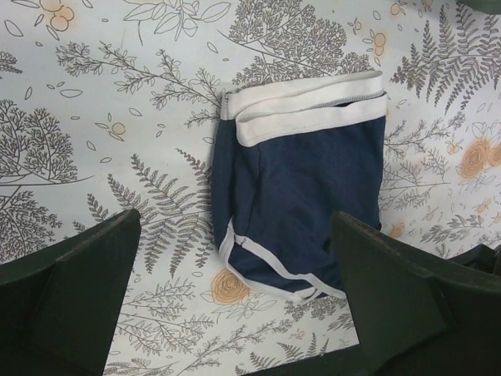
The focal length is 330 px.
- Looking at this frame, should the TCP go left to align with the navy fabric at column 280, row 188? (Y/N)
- N
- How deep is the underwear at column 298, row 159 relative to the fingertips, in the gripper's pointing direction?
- Roughly 0.086m ahead of the tips.
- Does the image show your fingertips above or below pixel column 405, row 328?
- The fingertips appear above pixel column 405, row 328 in the image.
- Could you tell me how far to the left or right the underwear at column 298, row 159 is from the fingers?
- 0.046m to the right.
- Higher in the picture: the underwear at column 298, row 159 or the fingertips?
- The underwear at column 298, row 159 is higher in the picture.
